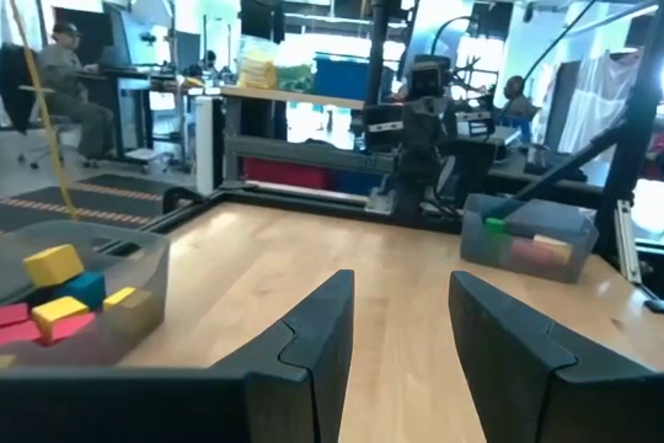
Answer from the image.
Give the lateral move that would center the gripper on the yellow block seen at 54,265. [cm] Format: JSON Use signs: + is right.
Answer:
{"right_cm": -31.0}
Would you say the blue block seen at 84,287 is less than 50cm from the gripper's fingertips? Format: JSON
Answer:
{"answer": true}
